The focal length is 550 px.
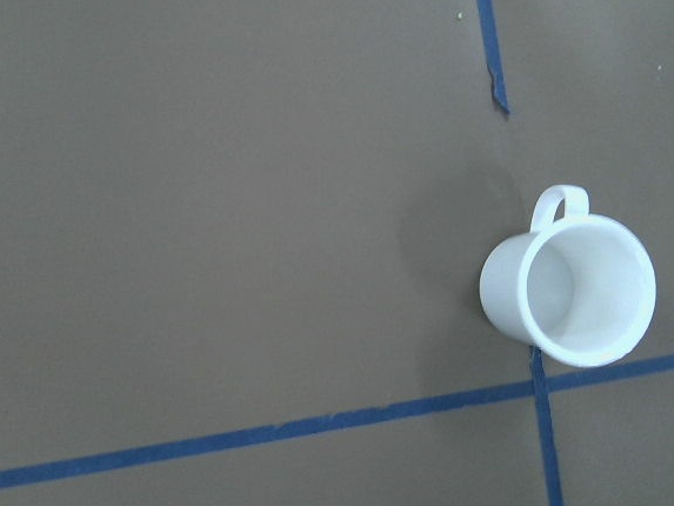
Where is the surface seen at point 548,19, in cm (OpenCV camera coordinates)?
(14.1, -15.5, 36.0)

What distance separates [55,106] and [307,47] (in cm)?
15.5

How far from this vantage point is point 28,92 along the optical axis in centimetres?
31.9

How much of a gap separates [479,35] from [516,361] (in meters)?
0.21

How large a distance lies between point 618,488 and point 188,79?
373 millimetres

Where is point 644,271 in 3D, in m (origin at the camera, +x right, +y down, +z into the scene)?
(0.167, 0.010, 0.297)

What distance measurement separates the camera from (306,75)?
34.0 centimetres

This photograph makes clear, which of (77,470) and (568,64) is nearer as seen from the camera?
(77,470)

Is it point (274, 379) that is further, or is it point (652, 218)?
point (652, 218)

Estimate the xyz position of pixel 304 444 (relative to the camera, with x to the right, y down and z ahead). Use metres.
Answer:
(-0.020, 0.113, 0.325)

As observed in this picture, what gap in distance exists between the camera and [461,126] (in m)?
0.35

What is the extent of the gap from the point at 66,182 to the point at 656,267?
0.38 m

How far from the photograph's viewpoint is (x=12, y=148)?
0.32m

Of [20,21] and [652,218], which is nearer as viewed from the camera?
[20,21]

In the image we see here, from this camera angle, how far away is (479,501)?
0.34m

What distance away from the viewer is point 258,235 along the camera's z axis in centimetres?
33.1

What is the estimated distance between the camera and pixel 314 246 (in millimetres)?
335

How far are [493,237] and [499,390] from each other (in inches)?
3.80

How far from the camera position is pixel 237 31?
1.103 feet

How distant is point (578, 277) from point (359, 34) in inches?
8.09

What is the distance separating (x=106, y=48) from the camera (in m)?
0.33
